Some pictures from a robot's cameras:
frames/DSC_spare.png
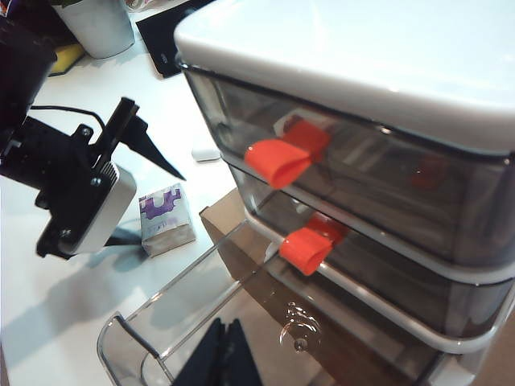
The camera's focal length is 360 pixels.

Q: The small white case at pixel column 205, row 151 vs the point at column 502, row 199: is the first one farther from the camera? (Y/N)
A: Y
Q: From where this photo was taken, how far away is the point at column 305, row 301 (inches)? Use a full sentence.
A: The z-distance from the camera to the point at column 305, row 301 is 8.8 inches.
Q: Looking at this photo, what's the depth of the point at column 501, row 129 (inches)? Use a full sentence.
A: The point at column 501, row 129 lies at roughly 2.7 inches from the camera.
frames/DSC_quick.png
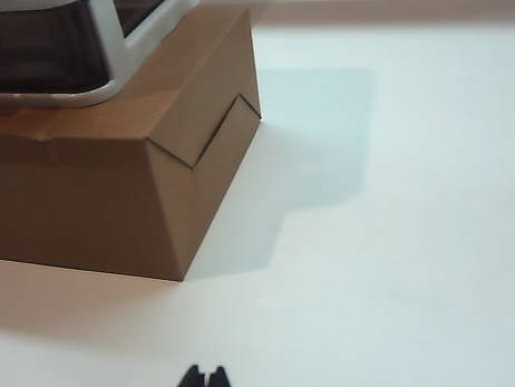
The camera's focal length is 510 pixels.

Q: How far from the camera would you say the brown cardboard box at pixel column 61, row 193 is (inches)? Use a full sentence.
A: Relative to the camera, the brown cardboard box at pixel column 61, row 193 sits at a depth of 10.2 inches.
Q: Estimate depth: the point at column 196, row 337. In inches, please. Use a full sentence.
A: The distance between the camera and the point at column 196, row 337 comes out to 9.9 inches.
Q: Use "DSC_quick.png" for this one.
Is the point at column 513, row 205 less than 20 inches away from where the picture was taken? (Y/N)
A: Y
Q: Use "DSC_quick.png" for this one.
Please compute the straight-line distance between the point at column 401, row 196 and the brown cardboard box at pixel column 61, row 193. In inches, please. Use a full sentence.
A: The 3D distance between the point at column 401, row 196 and the brown cardboard box at pixel column 61, row 193 comes to 7.8 inches.
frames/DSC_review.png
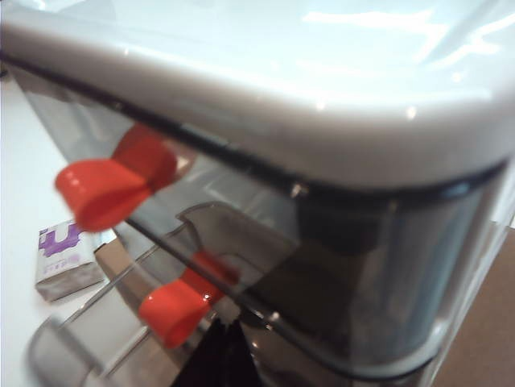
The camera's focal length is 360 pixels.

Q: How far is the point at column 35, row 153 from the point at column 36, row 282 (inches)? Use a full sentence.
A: distance from the point at column 35, row 153 to the point at column 36, row 282 is roughly 11.8 inches
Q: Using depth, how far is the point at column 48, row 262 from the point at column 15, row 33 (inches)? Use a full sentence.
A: The estimated distance from the point at column 15, row 33 to the point at column 48, row 262 is 11.8 inches.
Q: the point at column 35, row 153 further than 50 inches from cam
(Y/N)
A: N
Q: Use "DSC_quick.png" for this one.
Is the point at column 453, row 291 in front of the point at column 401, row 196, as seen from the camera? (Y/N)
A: Y
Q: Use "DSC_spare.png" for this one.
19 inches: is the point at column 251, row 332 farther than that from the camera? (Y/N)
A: N
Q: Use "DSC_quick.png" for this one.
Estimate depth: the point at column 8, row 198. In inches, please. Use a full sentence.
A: The camera sees the point at column 8, row 198 at a depth of 10.8 inches.
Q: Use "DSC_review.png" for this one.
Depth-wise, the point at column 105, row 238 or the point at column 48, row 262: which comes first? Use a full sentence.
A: Of the point at column 105, row 238 and the point at column 48, row 262, the one in front from the camera's view is the point at column 48, row 262.
